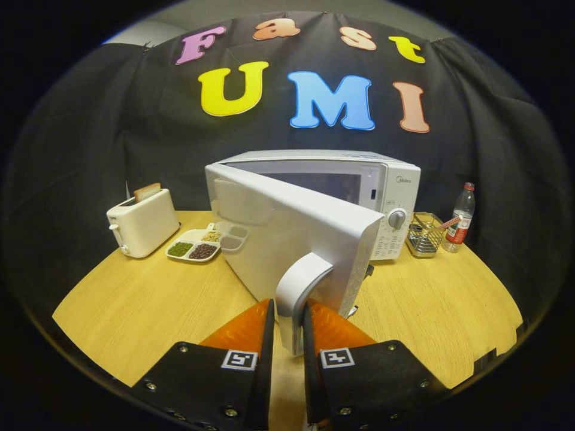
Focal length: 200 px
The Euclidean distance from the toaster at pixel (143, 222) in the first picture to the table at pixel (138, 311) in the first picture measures 26.6 centimetres.
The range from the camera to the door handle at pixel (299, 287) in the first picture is 11.7 centimetres.
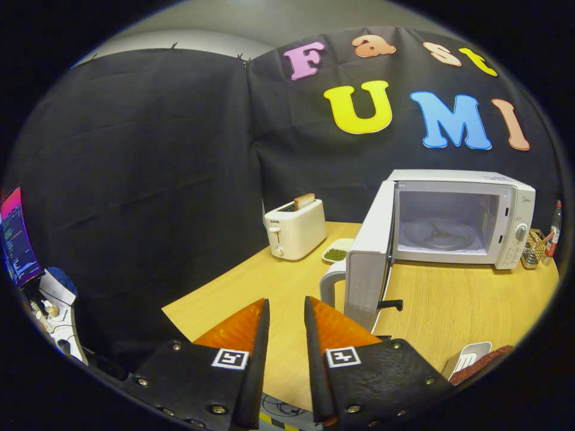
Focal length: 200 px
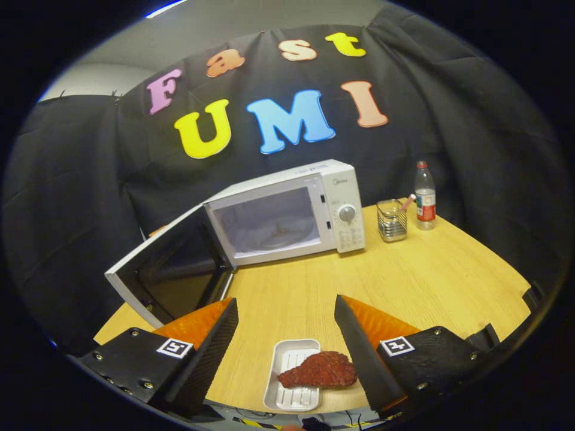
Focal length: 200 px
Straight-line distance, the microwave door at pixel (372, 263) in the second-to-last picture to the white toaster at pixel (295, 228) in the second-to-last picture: 41.6 centimetres.
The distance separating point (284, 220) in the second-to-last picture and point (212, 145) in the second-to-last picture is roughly 56.5 centimetres.
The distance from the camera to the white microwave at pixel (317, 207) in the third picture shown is 44.4 centimetres.
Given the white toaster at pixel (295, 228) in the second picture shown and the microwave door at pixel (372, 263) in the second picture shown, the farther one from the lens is the white toaster.
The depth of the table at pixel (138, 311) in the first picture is 24.9 centimetres.
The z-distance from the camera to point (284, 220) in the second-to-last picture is 52.1 centimetres.
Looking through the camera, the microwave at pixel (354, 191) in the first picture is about 33.1 centimetres away.
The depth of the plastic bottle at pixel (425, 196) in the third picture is 43.5 centimetres.
